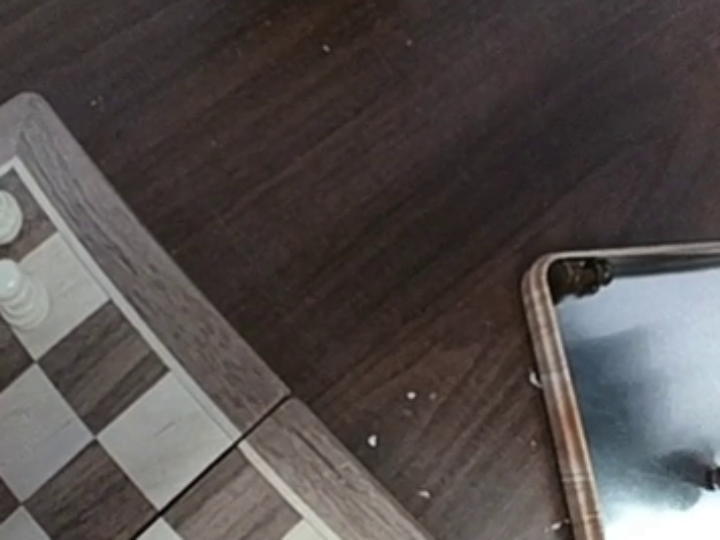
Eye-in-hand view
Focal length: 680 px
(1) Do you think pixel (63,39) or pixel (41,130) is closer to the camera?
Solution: pixel (41,130)
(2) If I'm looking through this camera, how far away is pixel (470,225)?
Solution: 26.6 centimeters
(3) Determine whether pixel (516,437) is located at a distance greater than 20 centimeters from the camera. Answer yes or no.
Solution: yes
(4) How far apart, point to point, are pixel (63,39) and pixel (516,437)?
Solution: 24.2 centimeters
